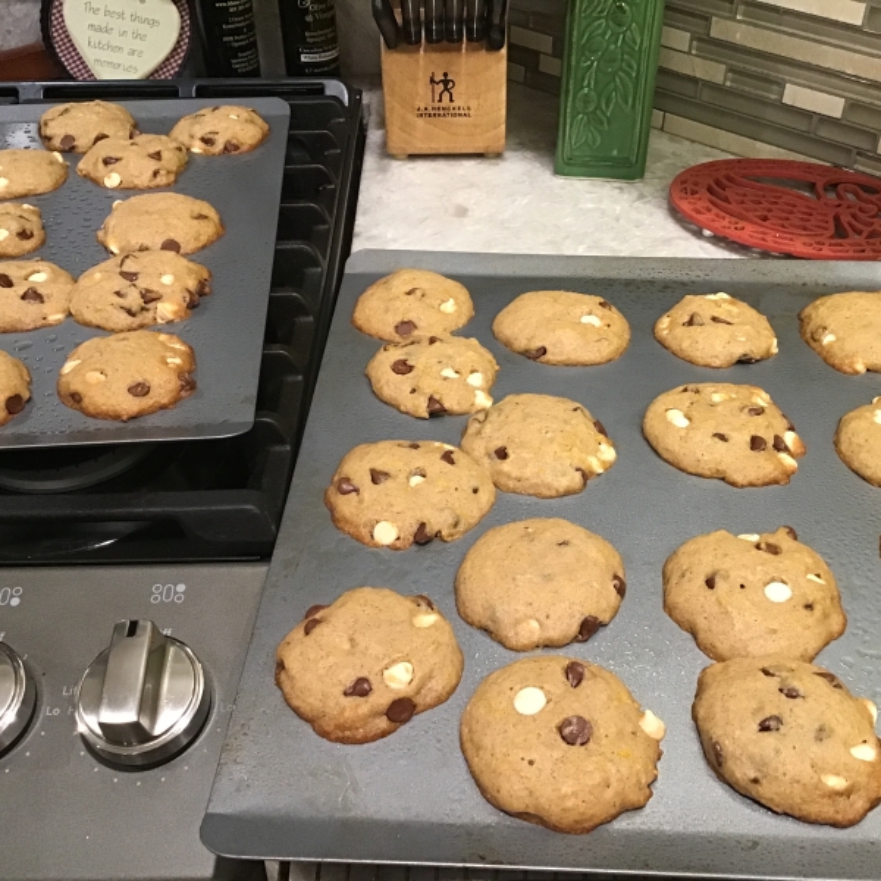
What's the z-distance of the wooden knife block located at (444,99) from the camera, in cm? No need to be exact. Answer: 111 centimetres
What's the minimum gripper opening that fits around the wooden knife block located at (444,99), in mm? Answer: 107 millimetres
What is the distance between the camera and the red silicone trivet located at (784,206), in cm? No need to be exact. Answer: 106 centimetres
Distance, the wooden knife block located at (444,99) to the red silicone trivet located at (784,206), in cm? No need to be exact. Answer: 31 centimetres
